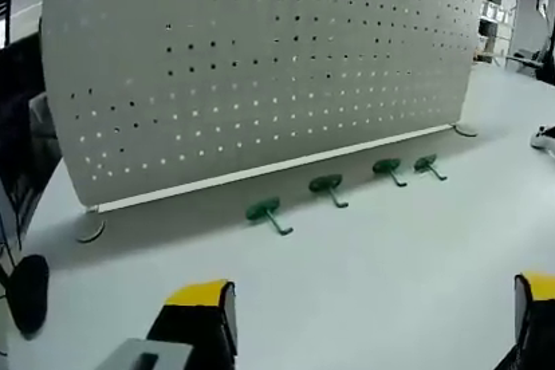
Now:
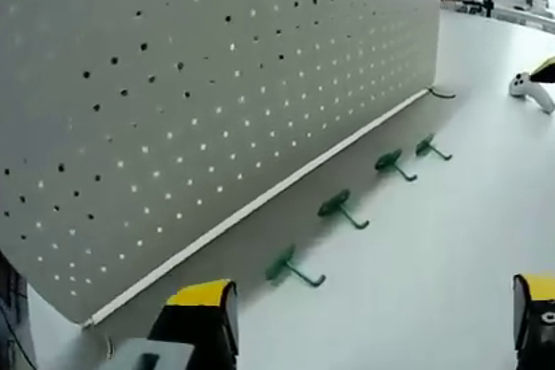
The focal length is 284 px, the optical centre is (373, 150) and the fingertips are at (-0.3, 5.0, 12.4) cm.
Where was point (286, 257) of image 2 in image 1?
[268, 206]
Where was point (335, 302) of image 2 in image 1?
[299, 254]
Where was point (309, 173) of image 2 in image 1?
[316, 161]
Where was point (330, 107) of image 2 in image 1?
[348, 111]
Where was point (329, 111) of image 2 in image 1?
[346, 114]
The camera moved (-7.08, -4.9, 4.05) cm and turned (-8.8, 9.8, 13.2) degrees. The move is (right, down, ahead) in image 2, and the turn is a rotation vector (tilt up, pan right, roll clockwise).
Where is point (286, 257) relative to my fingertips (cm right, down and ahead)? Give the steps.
In image 1: (268, 206)
Lens distortion: large, but it mostly cancels out here
Without the rotation = (268, 206) rotated by (8.8, -9.8, -13.2) degrees = (224, 194)
Shift in y = 194 − 257 = -63 px
Pixels from centre = 194 − 150 = 44 px
Depth = (focal length × move down − pixels from centre × move ahead) ÷ shift = (284 × (-4.9) − 44 × 4.05) ÷ (-63) = (-1391.6 − 178.2) ÷ (-63) = -1569.8 ÷ (-63) = 24.9 cm
Right of the camera ≈ -8.3 cm
Down from the camera ≈ 10.3 cm
From the fingertips = (right, down, depth) − fingertips = (-8.3, 10.3, 24.9) − (-0.3, 5.0, 12.4) = (-8.0, 5.3, 12.5) cm
Between the fingers? no
